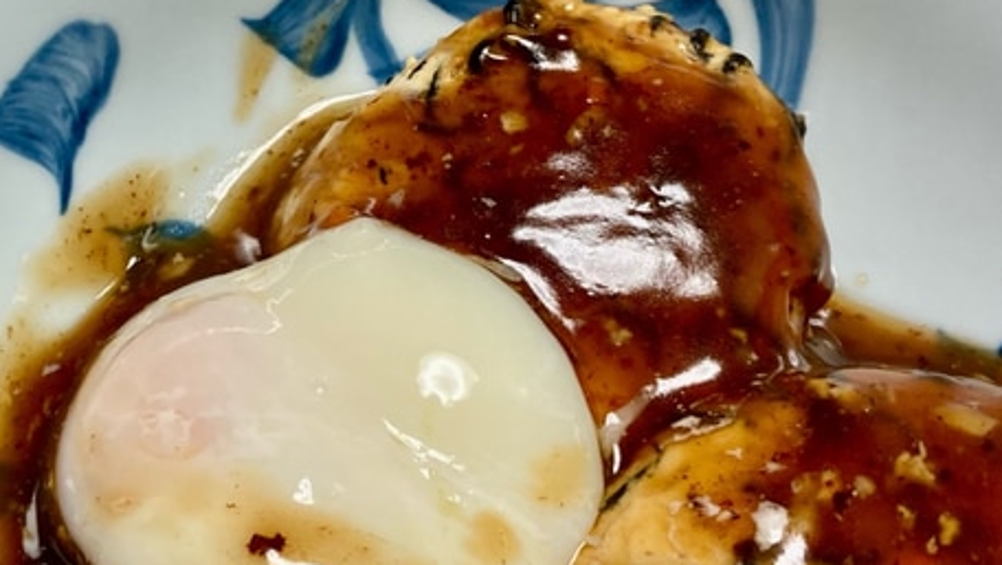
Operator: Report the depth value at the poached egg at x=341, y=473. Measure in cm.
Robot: That's 24.6 centimetres.
